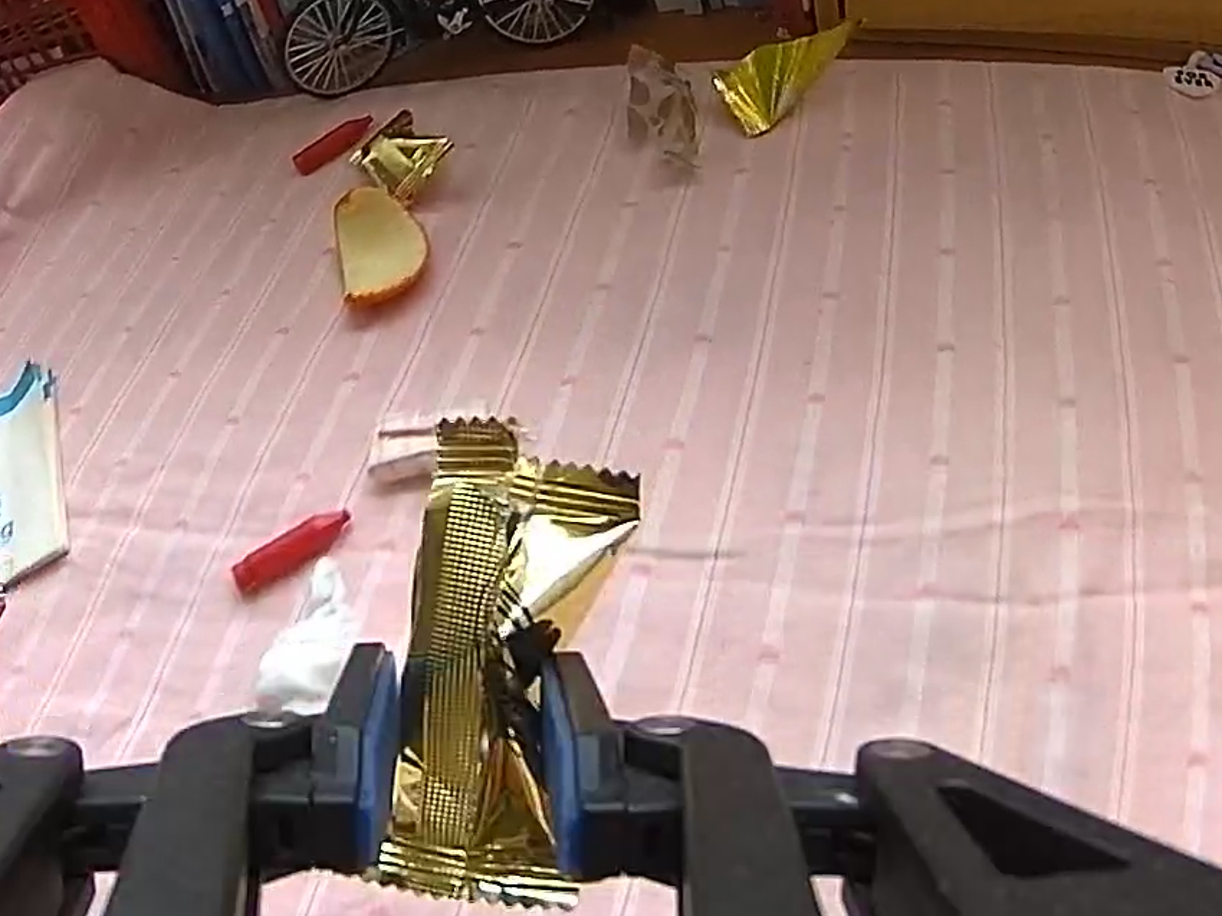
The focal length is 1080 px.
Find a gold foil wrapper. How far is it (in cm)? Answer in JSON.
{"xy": [521, 539], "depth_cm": 14.2}
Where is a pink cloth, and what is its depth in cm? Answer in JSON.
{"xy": [1104, 436], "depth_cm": 30.7}
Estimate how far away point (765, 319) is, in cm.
38.4
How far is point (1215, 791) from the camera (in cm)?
22.8
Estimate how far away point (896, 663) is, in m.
0.286
